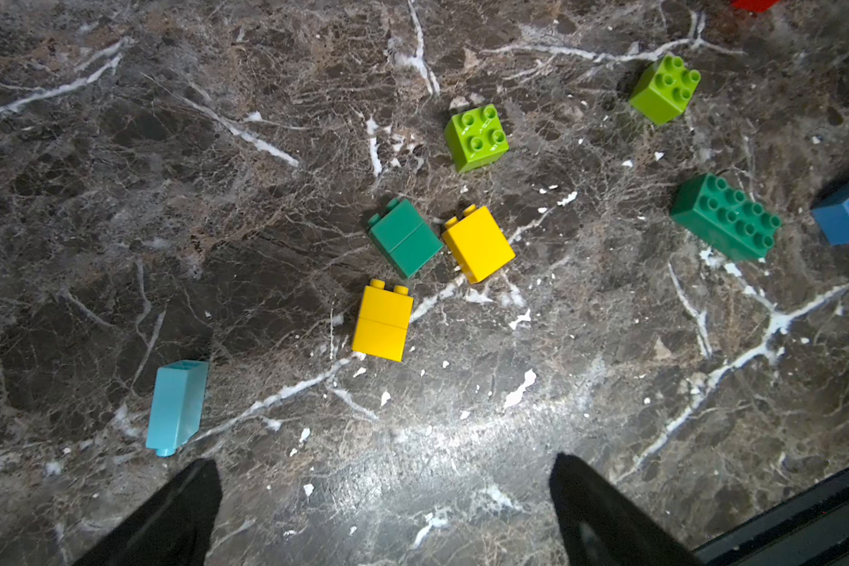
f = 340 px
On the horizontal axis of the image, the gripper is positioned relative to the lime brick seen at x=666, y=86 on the left.
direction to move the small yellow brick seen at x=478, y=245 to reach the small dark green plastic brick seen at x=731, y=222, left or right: right
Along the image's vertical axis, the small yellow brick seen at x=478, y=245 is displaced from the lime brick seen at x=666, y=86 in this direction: down.
